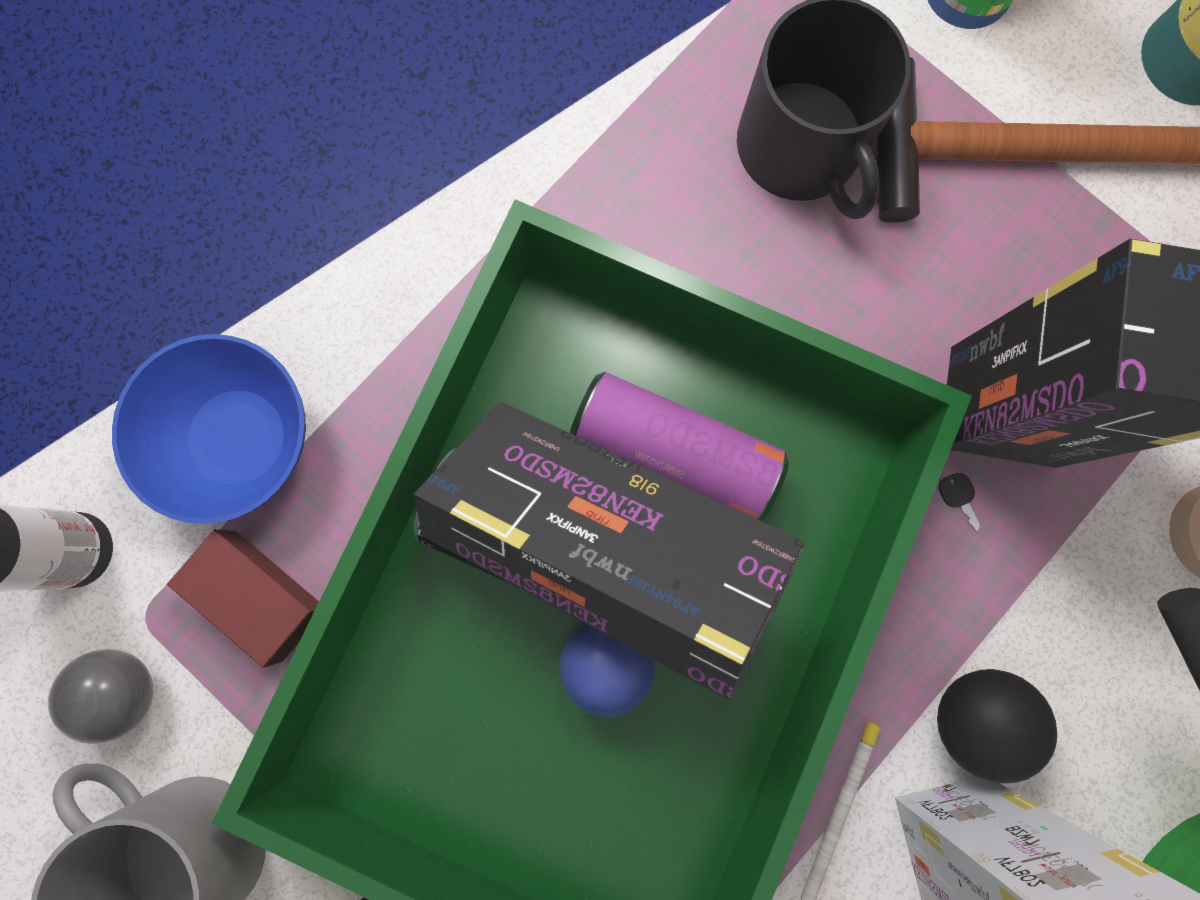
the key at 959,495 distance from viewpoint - 57 centimeters
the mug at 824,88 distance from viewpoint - 60 centimeters
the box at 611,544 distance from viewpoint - 45 centimeters
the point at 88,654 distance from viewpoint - 52 centimeters
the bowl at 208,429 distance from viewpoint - 57 centimeters
